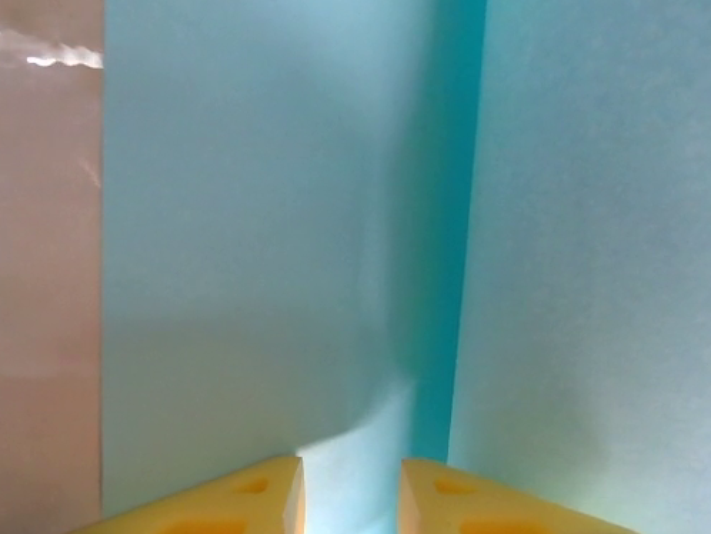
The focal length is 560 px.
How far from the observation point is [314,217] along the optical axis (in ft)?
0.23

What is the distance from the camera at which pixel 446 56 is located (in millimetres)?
77

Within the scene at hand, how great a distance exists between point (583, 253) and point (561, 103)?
0.063 ft

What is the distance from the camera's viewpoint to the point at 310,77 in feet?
0.20

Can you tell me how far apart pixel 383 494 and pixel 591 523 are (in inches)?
1.94

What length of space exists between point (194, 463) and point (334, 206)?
0.04 metres

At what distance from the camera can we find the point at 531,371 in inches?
3.16

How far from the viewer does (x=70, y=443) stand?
60 millimetres

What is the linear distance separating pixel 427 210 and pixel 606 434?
0.04 meters

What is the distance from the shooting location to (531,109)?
74 millimetres

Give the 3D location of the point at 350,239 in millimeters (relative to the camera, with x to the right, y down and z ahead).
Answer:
(-1, -4, 77)

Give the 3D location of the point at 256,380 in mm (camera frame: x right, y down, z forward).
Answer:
(-13, 15, 74)

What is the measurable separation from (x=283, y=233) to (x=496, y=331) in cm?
3.6

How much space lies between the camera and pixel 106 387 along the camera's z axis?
60mm

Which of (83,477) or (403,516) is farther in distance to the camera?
(403,516)

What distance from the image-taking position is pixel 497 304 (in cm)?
8.3

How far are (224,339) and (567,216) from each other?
0.152 feet

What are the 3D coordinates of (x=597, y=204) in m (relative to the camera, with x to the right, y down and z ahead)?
(0.030, -0.008, 0.071)

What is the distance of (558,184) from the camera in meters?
0.07
